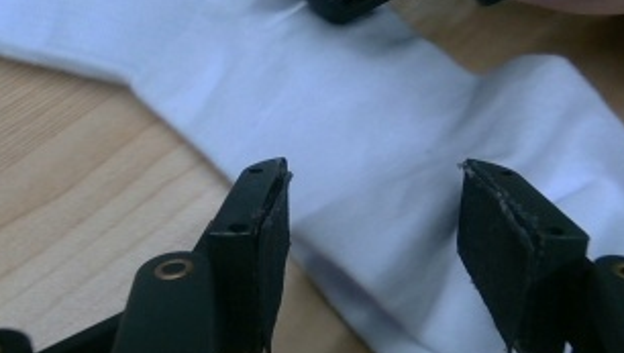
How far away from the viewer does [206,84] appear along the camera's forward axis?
5.78 inches

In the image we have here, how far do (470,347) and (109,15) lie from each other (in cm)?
15.5

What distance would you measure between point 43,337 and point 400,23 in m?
0.14

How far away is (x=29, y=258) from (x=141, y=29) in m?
0.08

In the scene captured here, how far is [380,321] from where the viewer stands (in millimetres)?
114

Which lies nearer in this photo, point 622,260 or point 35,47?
point 622,260

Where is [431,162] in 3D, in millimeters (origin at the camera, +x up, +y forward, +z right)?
(4, 121, 33)

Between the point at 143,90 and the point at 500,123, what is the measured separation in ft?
0.37

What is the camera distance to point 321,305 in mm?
119

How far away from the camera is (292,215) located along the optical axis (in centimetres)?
11.3

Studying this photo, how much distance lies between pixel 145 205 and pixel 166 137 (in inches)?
0.90

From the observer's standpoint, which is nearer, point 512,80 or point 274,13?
point 512,80

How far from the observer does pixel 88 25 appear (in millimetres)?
156

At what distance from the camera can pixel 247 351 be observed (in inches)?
2.96

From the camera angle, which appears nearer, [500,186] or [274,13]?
[500,186]

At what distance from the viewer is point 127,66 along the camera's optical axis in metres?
0.15

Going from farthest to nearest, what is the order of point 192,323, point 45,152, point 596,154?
point 45,152 → point 596,154 → point 192,323

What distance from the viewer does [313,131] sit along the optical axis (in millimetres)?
129

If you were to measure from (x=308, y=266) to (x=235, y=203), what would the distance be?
0.139ft

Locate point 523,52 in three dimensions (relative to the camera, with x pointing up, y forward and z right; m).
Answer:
(0.045, 0.155, 0.076)

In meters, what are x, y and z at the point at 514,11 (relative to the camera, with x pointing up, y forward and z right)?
(0.063, 0.164, 0.078)

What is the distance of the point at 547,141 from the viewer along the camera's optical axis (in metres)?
0.12

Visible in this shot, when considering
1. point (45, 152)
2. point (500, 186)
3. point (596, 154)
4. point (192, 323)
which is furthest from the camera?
point (45, 152)
